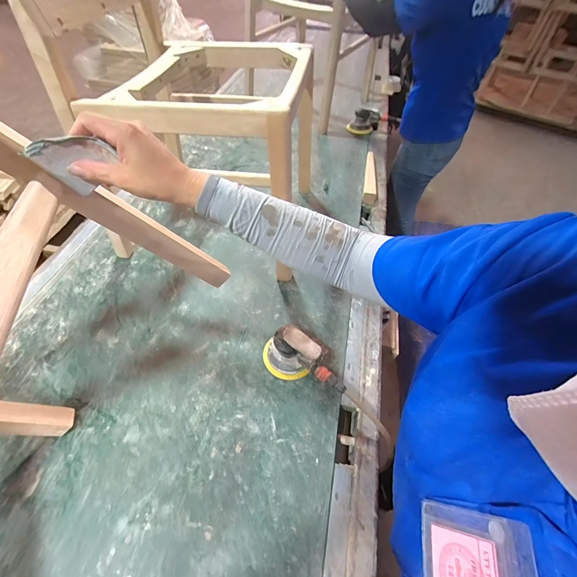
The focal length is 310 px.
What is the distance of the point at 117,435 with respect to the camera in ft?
1.994

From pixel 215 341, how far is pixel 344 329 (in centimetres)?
32.0

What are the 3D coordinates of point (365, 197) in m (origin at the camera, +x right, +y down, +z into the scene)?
(0.283, -0.335, 1.133)

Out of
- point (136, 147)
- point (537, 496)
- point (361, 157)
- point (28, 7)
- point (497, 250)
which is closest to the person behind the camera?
point (537, 496)

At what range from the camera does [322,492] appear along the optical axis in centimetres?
55.5

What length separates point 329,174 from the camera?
124.9cm

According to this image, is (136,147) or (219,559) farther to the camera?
(219,559)

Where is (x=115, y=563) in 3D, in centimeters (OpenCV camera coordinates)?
(-27.6, 44.0, 49.0)

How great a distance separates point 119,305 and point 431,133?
1363mm

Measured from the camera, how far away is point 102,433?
61.2cm

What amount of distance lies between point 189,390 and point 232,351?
0.409ft

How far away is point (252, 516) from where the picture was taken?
53.2 centimetres

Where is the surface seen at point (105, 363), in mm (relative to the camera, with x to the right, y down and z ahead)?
(-419, 171, 701)

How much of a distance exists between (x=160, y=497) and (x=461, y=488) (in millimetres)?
525

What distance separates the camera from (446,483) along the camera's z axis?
0.795ft

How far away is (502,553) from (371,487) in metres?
0.435

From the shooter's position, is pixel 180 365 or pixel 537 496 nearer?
pixel 537 496

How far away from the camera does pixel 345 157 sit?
138.2 cm

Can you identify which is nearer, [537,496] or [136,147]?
[537,496]

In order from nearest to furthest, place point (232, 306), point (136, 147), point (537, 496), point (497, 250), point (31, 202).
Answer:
point (537, 496), point (497, 250), point (31, 202), point (136, 147), point (232, 306)

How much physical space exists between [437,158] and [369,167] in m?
0.326

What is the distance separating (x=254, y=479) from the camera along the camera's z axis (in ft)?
1.856

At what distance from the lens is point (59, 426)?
579mm
